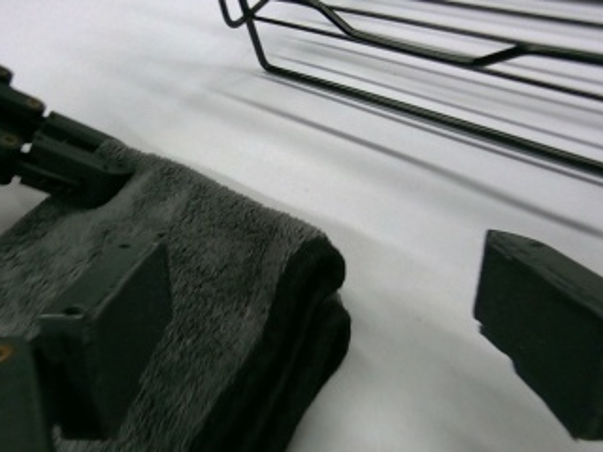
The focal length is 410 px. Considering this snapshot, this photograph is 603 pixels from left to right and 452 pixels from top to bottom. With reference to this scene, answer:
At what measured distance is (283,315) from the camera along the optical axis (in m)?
0.120

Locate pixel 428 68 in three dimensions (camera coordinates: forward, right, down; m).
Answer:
(0.210, 0.064, -0.080)

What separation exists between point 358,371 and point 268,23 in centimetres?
22.5

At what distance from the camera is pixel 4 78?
0.179m

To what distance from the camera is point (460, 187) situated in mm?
167

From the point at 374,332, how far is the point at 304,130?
106 millimetres

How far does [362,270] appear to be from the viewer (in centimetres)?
15.4

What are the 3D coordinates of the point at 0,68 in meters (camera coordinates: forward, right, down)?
(0.181, -0.138, -0.073)

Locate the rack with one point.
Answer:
(464, 61)

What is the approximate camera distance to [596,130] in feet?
0.556

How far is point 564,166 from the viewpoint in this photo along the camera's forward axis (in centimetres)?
16.3

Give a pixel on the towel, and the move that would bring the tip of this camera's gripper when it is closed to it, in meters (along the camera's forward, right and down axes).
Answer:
(208, 245), offset (0.035, -0.038, -0.001)

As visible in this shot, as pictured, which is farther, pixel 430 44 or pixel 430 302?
pixel 430 44

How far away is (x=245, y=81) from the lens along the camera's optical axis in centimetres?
23.4

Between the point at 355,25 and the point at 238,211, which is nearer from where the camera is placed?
the point at 238,211

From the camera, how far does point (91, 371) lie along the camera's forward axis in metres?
0.062

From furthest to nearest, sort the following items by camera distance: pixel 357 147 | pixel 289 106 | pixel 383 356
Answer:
pixel 289 106 → pixel 357 147 → pixel 383 356

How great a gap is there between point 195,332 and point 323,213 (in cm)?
7.2
